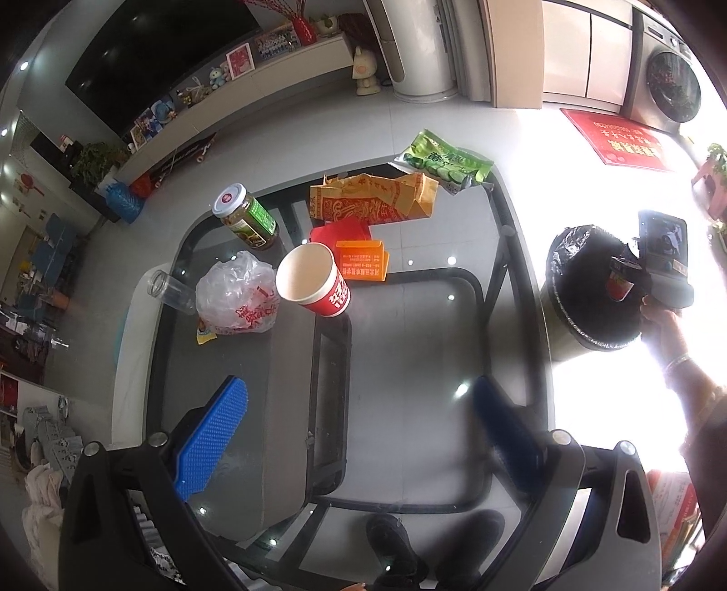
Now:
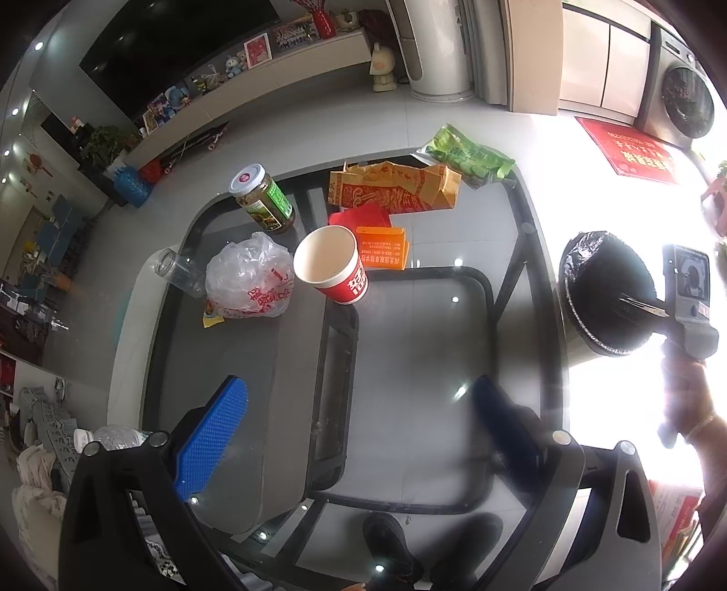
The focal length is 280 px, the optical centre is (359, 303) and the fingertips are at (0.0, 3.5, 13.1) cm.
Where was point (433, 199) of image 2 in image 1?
[409, 210]
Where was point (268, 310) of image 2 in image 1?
[257, 326]
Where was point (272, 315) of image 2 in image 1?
[260, 331]
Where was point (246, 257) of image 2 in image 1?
[232, 277]
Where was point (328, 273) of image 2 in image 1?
[308, 290]
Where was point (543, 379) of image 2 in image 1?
[528, 377]
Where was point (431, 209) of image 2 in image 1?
[408, 219]
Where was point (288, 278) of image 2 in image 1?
[274, 294]
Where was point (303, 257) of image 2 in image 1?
[285, 276]
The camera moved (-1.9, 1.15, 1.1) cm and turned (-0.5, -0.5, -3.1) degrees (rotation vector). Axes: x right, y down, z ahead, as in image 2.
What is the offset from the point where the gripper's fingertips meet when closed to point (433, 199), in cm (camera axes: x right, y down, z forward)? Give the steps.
In image 1: (409, 210)
Lens distortion: too large to triangulate
Estimated depth: about 29.9 cm
Right of the camera: about 8.6 cm
Down from the camera: about -12.0 cm
From the fingertips = (right, down, depth) - fingertips = (8.6, -12.0, 29.9) - (0.0, 3.5, 13.1) = (8.6, -15.5, 16.8) cm
Between the fingers? no
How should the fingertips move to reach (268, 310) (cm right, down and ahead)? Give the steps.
In image 1: (257, 326)
Lens distortion: small
Without the rotation = (257, 326) rotated by (0.5, 0.5, 3.1) degrees = (259, 318)
Shift in x = 259 - 268 = -9 px, too small to triangulate
Estimated depth: about 35.4 cm
Right of the camera: about -11.9 cm
Down from the camera: about 0.9 cm
From the fingertips = (right, down, depth) - fingertips = (-11.9, 0.9, 35.4) - (0.0, 3.5, 13.1) = (-11.9, -2.6, 22.3) cm
Between the fingers? no
